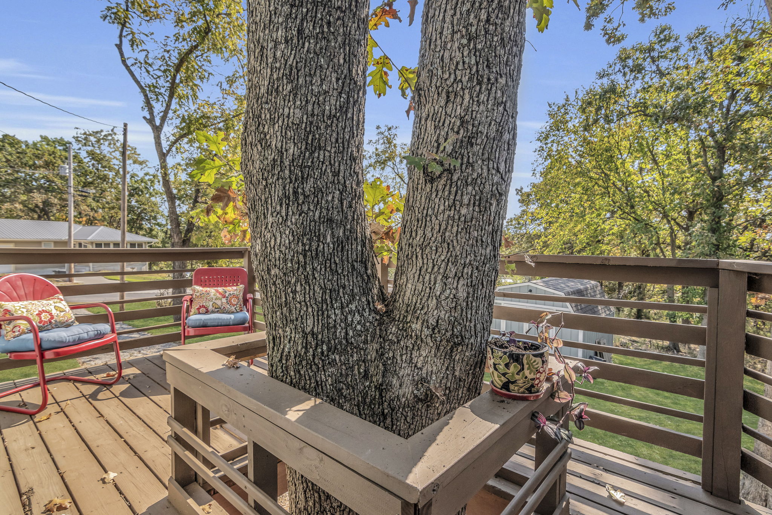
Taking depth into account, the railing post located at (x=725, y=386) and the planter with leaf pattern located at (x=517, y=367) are 117 cm apart.
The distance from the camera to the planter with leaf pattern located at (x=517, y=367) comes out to 126 cm.
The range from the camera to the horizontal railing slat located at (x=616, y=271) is 212 cm.
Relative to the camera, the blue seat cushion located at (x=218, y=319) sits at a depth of 329 cm.
